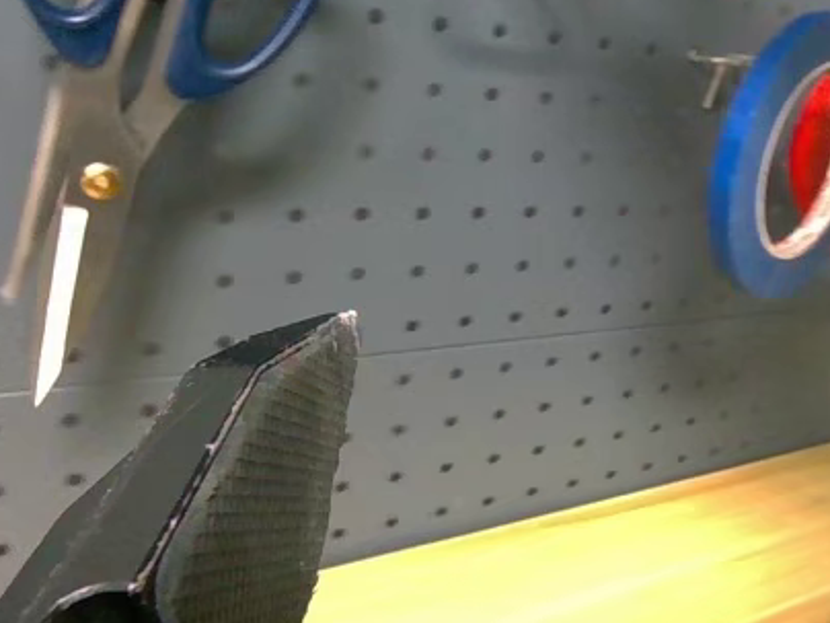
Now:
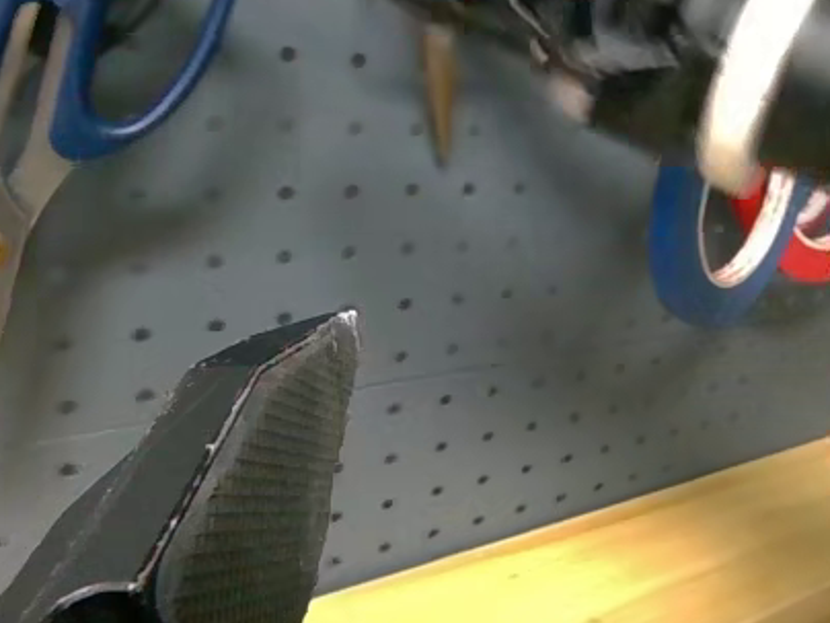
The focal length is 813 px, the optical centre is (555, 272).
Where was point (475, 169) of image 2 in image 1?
[545, 137]
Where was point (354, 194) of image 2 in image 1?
[430, 156]
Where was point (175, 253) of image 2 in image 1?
[261, 205]
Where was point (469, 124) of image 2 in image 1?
[542, 91]
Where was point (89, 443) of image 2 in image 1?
[171, 386]
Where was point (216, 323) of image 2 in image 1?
[294, 275]
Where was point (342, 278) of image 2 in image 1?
[413, 240]
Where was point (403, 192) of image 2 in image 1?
[476, 157]
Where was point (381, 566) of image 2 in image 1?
[435, 530]
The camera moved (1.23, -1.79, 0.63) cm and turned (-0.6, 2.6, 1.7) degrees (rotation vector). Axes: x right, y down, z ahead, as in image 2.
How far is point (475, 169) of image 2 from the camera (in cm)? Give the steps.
Same point in image 1: (545, 137)
Lens distortion: small
Without the rotation = (545, 137) rotated by (0.6, -2.6, -1.7) degrees = (504, 129)
Shift in y = 129 - 169 = -40 px
Pixels from centre = 129 - 272 = -143 px
Depth = (focal length × move down - pixels from centre × move ahead) / shift = (813 × (-1.79) - (-143) × 0.63) / (-40) = (-1455.27 - (-90.09)) / (-40) = -1365.18 / (-40) = 34.1 cm
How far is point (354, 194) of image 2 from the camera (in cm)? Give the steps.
Same point in image 1: (430, 156)
Lens distortion: small
Without the rotation = (430, 156) rotated by (0.6, -2.6, -1.7) degrees = (388, 151)
Shift in y = 151 - 194 = -43 px
Pixels from centre = 151 - 272 = -121 px
Depth = (focal length × move down - pixels from centre × move ahead) / shift = (813 × (-1.79) - (-121) × 0.63) / (-43) = (-1455.27 - (-76.23)) / (-43) = -1379.04 / (-43) = 32.1 cm
